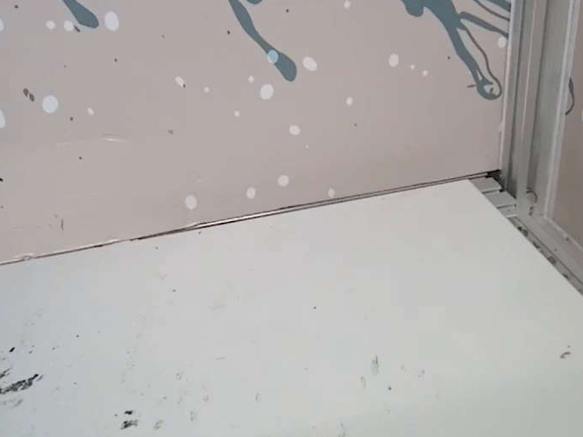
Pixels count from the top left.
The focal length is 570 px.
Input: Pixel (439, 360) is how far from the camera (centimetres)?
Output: 29.8 centimetres
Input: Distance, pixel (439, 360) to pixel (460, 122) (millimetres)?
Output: 264 millimetres
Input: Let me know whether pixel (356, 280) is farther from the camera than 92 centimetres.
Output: nope
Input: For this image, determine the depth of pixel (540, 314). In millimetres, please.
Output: 319 millimetres
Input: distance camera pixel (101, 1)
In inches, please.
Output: 17.5 inches
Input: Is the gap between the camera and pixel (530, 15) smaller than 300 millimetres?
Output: nope
